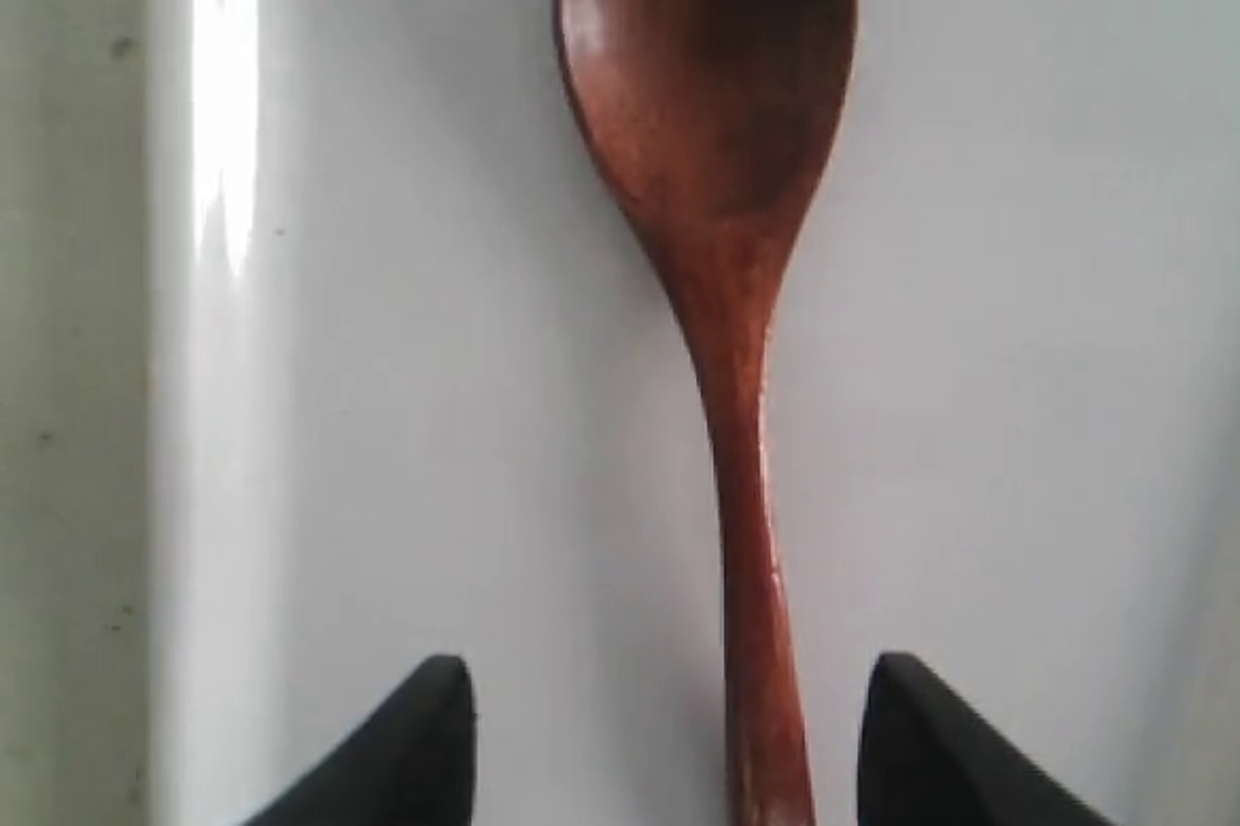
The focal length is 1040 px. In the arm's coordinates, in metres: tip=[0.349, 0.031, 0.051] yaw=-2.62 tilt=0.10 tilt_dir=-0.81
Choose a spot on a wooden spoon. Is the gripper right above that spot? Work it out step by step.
Wooden spoon: at (705, 100)
Where the gripper would land: (676, 566)
Gap right in the picture: about 0.002 m
Gap up in the picture: about 0.074 m
Picture right, in the arm's axes = (cos(yaw), sin(yaw)) = (cos(-2.62), sin(-2.62)) = (-0.867, -0.498)
Picture up, in the arm's axes = (-sin(yaw), cos(yaw)) = (0.498, -0.867)
Move = gap right * picture right + gap up * picture up = 0.002 * (-0.867, -0.498) + 0.074 * (0.498, -0.867) = (0.035, -0.065) m
New position = tip + move = (0.349, 0.031) + (0.035, -0.065) = (0.384, -0.034) m
Length of the move = sqrt(0.035^2 + (-0.065)^2) = 0.074 m
Lined up (within 0.02 m)? 0.074 >= 0.02, so no
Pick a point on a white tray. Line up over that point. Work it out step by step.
White tray: at (432, 429)
Where the gripper would land: (676, 566)
Gap right in the picture: about -0.041 m
Gap up in the picture: about 0.023 m
Picture right, in the arm's axes = (cos(yaw), sin(yaw)) = (cos(-2.62), sin(-2.62)) = (-0.867, -0.498)
Picture up, in the arm's axes = (-sin(yaw), cos(yaw)) = (0.498, -0.867)
Move = gap right * picture right + gap up * picture up = -0.041 * (-0.867, -0.498) + 0.023 * (0.498, -0.867) = (0.047, 0.000) m
New position = tip + move = (0.349, 0.031) + (0.047, 0.000) = (0.396, 0.031) m
Length of the move = sqrt(0.047^2 + 0.000^2) = 0.047 m
Lined up before moving (within 0.02 m)? 0.047 >= 0.02, so no
